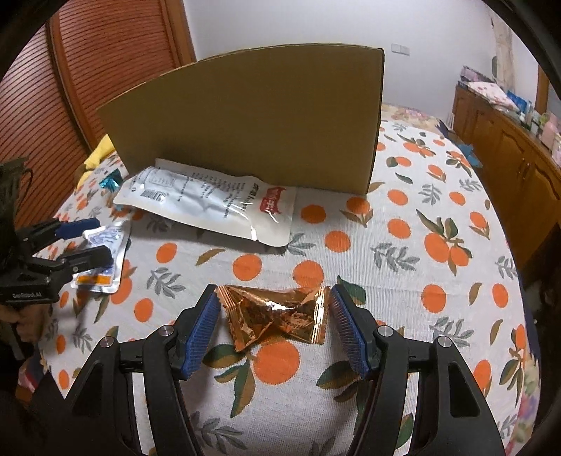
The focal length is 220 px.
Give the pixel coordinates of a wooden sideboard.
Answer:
[508, 140]

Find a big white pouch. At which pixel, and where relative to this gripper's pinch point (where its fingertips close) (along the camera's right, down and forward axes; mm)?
(210,203), offset (-49, -58, 29)

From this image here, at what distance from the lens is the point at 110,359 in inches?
2.04

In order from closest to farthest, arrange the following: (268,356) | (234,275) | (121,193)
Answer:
(268,356) < (234,275) < (121,193)

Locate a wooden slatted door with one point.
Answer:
[87,70]

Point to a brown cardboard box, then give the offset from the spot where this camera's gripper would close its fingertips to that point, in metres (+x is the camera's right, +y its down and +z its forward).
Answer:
(252, 119), offset (-0.018, -0.122, 0.018)

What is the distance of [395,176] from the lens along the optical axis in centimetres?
18.9

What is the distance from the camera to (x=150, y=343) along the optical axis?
6.5 cm

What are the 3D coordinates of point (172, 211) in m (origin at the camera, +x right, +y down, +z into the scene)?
(-0.083, -0.017, 0.161)

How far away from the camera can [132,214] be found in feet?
0.678

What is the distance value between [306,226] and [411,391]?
5.37 inches

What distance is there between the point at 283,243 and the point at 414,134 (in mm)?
272

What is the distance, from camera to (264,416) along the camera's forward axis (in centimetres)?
8.3

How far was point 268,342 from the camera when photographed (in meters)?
0.111

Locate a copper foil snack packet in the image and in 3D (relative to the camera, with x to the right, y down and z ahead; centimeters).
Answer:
(277,316), at (0.1, 4.5, 10.9)

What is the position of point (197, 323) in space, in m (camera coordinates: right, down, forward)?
(-0.033, 0.039, 0.082)

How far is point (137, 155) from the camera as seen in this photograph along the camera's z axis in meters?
0.212

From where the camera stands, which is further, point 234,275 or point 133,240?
point 133,240

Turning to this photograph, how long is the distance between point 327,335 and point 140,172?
0.689 ft

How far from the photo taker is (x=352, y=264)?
0.136 meters

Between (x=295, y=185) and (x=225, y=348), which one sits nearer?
(x=225, y=348)

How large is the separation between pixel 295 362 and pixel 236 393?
0.122 feet
